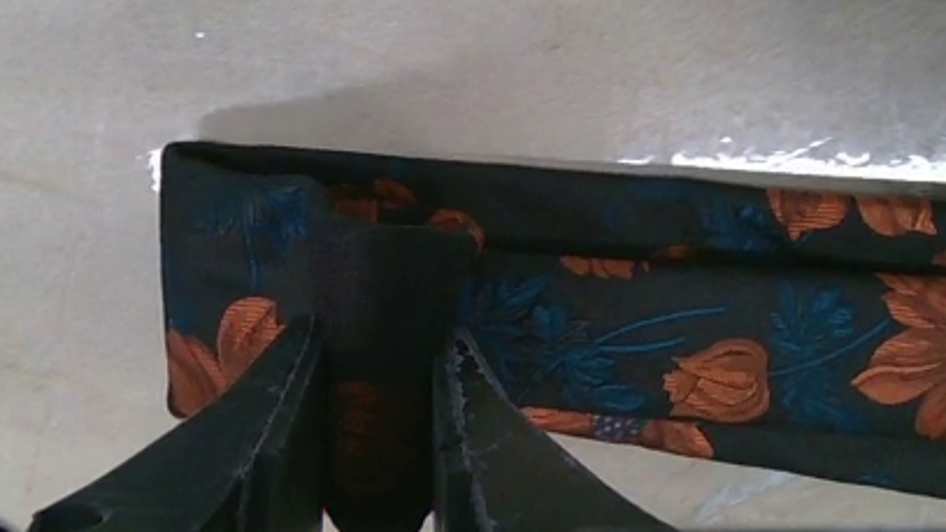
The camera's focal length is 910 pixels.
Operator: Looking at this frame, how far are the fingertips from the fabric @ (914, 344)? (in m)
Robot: That's about 0.097 m.
